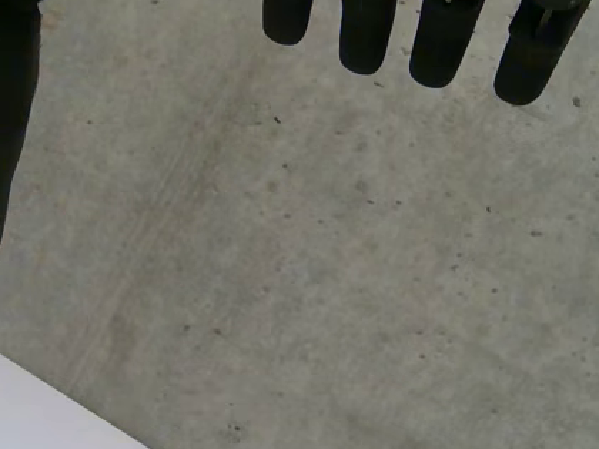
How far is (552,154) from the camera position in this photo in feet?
2.126

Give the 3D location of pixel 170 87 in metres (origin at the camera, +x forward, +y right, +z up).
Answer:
(0.697, -0.160, 0.169)

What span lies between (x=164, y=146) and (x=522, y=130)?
1.375ft

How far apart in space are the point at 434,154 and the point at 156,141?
13.15 inches

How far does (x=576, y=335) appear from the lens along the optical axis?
63.1 centimetres

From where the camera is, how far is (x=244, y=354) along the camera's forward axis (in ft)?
2.182

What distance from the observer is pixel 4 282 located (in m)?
0.701

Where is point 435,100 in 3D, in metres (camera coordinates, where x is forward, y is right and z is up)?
(0.664, 0.156, 0.142)

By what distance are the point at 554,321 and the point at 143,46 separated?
0.585 m

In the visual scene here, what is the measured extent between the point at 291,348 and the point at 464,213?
0.829 ft

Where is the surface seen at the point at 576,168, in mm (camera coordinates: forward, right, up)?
(644, 307, 61)

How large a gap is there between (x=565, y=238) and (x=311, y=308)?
0.294 metres

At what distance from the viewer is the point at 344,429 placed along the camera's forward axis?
2.124ft

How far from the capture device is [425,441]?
0.638m

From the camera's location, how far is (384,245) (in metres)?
0.659

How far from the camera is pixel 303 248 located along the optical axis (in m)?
0.667

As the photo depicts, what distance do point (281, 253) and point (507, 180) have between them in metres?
0.269

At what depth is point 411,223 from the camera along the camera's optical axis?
657 mm
